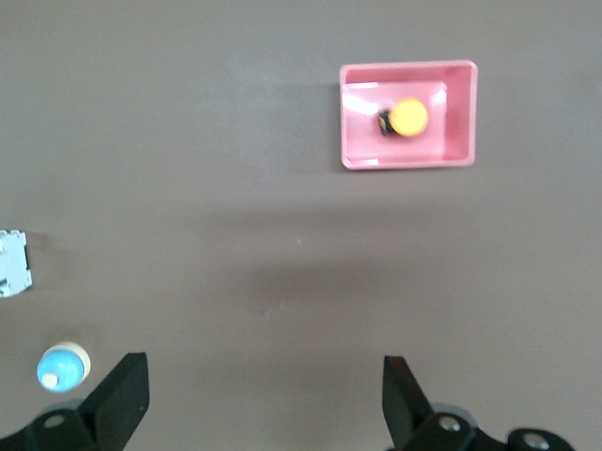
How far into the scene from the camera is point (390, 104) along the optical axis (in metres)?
0.498

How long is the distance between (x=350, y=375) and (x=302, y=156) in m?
0.316

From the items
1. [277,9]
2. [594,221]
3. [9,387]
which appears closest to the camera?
[277,9]

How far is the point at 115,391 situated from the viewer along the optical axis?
0.392ft

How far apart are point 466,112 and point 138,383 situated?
1.420 ft

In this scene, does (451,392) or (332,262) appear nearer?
(332,262)

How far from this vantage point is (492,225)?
53.0cm

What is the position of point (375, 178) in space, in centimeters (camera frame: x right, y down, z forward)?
(9.6, -6.0, 51.8)

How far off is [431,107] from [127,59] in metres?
0.382

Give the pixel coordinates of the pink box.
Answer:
(407, 162)

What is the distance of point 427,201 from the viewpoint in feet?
1.719

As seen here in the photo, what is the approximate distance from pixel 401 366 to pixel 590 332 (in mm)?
565

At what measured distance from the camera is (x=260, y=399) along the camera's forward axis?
58.0cm

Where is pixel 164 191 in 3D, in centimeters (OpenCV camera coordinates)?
(-17.8, -4.5, 52.0)

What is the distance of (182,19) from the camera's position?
1.572 feet

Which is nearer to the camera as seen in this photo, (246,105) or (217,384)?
(246,105)

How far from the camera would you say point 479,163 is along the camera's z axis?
514 mm

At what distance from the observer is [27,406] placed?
0.583 meters
